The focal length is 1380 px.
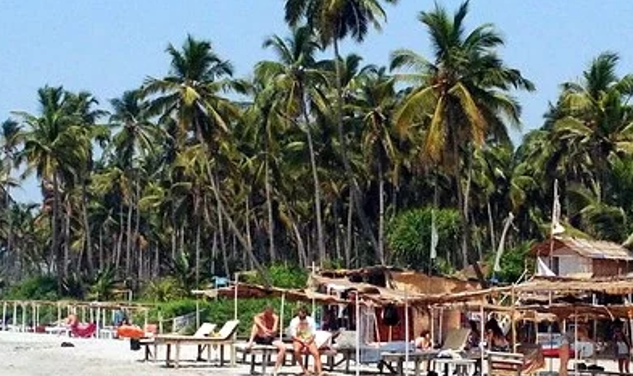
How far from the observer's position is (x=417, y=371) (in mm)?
25302

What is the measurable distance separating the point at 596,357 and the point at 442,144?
21.6 metres

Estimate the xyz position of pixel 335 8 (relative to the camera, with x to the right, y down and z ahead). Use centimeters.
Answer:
(71, -650, 5045)

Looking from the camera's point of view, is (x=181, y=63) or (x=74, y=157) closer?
(x=181, y=63)

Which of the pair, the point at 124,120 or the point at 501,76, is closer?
the point at 501,76

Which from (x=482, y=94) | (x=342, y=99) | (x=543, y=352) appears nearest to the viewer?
(x=543, y=352)

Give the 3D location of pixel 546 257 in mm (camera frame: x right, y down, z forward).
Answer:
(8003, 2402, 47544)

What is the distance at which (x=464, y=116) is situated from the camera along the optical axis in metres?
47.3

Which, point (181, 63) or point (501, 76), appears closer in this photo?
point (501, 76)

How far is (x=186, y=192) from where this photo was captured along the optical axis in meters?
75.5

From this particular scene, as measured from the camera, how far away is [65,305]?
217ft

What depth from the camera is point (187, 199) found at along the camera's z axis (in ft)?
249

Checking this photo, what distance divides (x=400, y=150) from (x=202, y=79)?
8.86 metres

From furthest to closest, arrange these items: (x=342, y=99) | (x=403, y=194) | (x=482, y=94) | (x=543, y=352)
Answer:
(x=403, y=194)
(x=342, y=99)
(x=482, y=94)
(x=543, y=352)

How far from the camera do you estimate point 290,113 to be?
2271 inches

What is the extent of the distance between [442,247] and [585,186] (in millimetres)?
11522

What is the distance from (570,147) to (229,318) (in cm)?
2076

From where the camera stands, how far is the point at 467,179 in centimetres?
5974

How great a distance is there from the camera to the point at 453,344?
89.3 feet

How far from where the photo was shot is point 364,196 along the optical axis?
226 ft

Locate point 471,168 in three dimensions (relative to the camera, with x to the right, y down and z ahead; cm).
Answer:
(687, -86, 6106)

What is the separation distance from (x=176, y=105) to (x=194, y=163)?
39.7 feet

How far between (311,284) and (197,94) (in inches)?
960
